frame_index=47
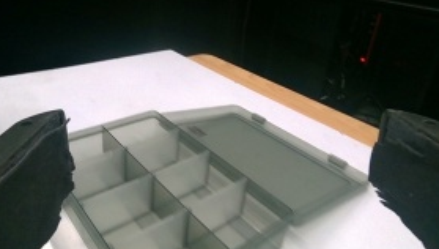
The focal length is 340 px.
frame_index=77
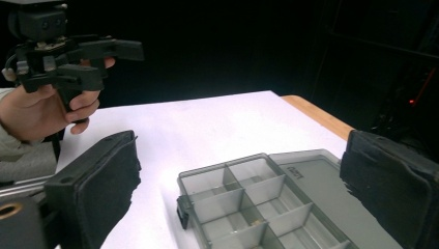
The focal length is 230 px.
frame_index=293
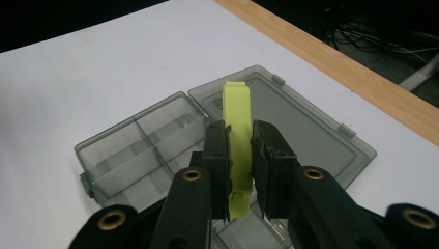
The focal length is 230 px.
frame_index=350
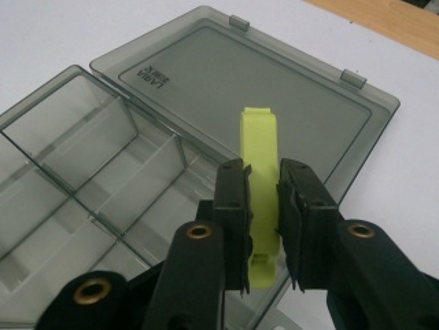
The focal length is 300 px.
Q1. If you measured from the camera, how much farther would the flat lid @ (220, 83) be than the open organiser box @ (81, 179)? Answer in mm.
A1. 37

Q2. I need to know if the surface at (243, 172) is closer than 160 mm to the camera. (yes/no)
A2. Yes

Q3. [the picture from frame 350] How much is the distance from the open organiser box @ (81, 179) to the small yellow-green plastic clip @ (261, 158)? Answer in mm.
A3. 156

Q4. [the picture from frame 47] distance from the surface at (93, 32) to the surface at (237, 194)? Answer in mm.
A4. 868

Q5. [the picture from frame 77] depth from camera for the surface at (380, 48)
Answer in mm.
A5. 1036

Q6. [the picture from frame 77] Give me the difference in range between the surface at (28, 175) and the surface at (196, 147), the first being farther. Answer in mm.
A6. 802

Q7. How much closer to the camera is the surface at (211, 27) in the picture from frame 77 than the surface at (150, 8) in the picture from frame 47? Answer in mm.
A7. 185

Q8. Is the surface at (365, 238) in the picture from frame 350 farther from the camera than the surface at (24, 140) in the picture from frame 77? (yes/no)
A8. No

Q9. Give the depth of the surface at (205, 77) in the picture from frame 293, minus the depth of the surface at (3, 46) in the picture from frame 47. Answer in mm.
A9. -455

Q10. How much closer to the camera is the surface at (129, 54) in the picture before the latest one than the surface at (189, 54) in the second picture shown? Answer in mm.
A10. 565

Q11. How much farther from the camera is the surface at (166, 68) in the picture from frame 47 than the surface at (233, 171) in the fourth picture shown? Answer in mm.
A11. 534

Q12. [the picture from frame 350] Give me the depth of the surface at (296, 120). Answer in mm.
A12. 224

